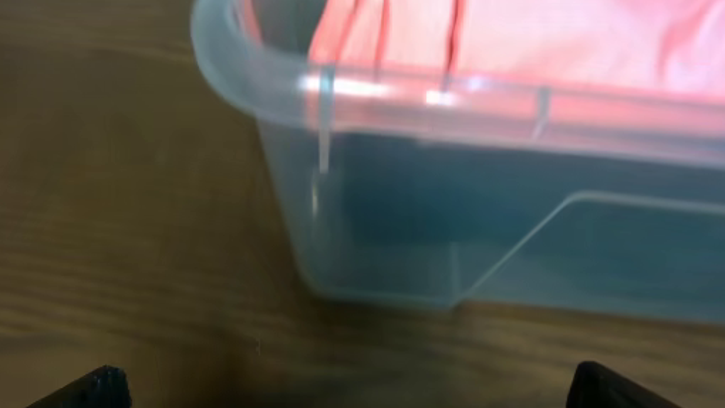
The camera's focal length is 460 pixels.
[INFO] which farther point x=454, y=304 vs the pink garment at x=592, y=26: Point x=454, y=304.
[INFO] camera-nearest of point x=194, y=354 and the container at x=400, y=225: The container at x=400, y=225.
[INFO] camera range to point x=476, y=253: 16.7 centimetres.
